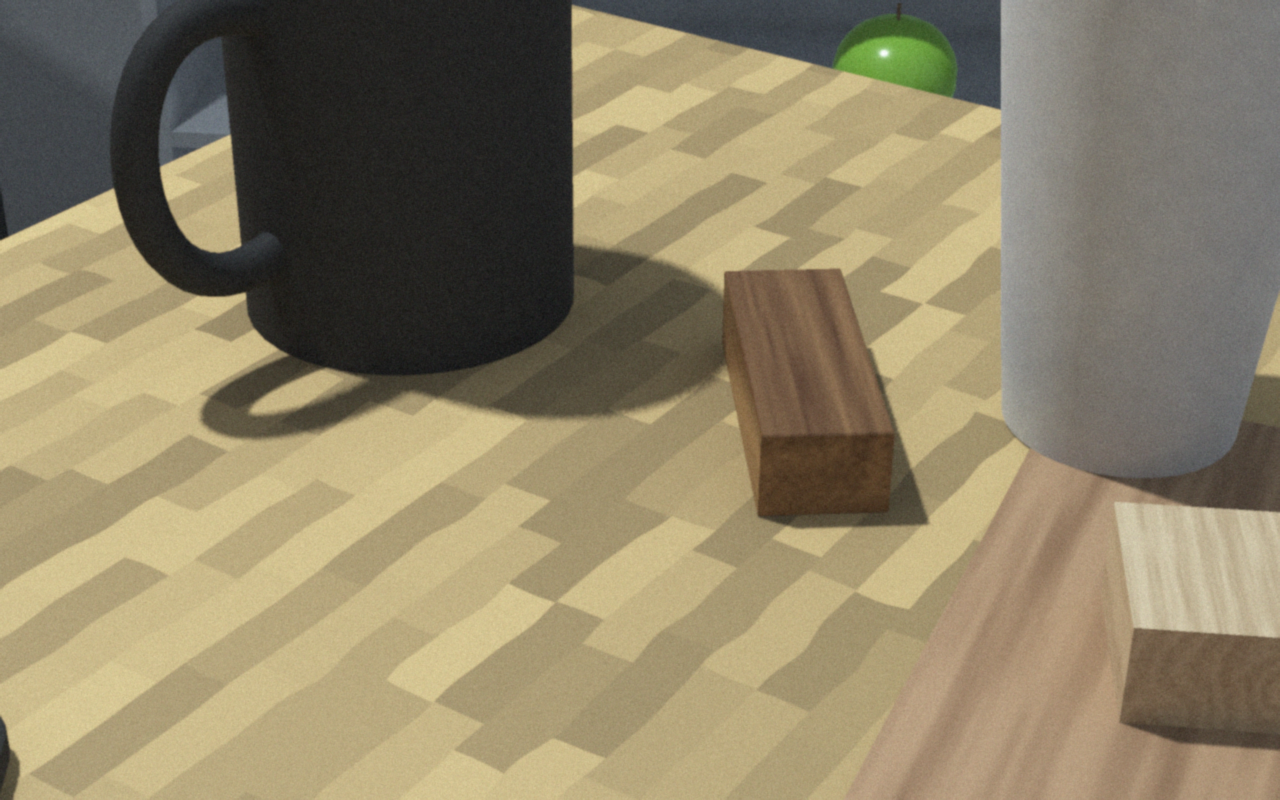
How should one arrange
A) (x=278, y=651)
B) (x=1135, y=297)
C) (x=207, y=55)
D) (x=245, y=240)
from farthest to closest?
(x=207, y=55) > (x=245, y=240) > (x=1135, y=297) > (x=278, y=651)

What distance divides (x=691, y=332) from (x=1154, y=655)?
0.163 metres

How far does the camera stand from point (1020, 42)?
407 millimetres

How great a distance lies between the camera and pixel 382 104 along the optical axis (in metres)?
0.443

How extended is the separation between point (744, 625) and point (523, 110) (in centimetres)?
13.0

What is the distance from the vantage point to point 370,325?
1.542 feet

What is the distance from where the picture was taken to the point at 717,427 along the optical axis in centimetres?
45.8

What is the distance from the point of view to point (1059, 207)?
0.414 m

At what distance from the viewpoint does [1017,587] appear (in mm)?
406

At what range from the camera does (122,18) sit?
242.8 centimetres

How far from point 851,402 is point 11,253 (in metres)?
0.225

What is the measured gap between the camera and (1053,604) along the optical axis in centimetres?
40.1

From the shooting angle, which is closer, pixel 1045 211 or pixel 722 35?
pixel 1045 211

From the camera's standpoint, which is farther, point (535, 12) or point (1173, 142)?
point (535, 12)

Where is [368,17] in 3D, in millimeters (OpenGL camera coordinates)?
(-56, 78, -434)

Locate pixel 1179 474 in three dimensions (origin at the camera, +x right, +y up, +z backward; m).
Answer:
(0.112, -0.016, -0.442)
